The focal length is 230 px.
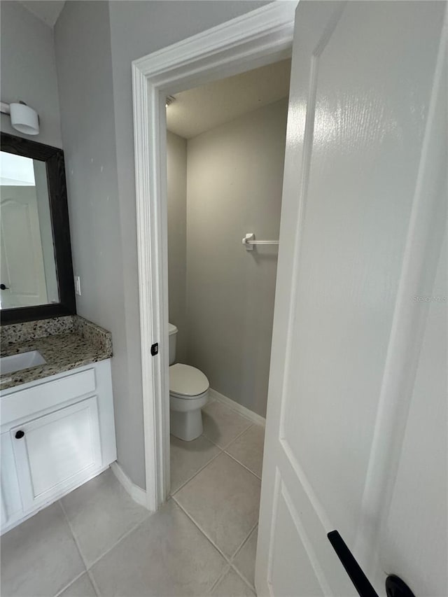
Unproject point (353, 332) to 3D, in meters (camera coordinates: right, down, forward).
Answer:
(0.24, 0.06, 0.43)

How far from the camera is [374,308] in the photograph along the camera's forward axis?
39 cm

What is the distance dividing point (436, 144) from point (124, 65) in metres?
1.19

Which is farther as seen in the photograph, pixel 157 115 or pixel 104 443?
pixel 104 443

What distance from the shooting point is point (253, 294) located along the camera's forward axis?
187 cm

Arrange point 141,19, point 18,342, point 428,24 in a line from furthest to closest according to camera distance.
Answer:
point 18,342 → point 141,19 → point 428,24

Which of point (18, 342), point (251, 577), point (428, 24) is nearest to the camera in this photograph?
point (428, 24)

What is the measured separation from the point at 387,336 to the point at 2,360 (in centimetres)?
176

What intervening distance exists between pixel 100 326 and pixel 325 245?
4.33 ft

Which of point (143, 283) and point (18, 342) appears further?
point (18, 342)

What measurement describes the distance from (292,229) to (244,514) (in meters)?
1.54

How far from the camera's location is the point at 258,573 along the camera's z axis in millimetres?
963

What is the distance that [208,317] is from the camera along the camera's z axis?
2.22 meters

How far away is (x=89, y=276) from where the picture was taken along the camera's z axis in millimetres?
1400

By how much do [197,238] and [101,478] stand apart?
192 cm

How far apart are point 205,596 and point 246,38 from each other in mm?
2025

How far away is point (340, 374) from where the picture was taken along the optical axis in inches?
18.3

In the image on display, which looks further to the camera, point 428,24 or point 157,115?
point 157,115

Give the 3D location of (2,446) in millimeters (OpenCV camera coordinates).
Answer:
(-995, 664, 1052)

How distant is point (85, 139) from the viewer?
1215mm

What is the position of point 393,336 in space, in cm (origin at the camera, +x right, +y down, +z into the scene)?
(26, 6, 36)

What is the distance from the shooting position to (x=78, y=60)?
1.16 meters

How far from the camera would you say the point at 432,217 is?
0.30 metres
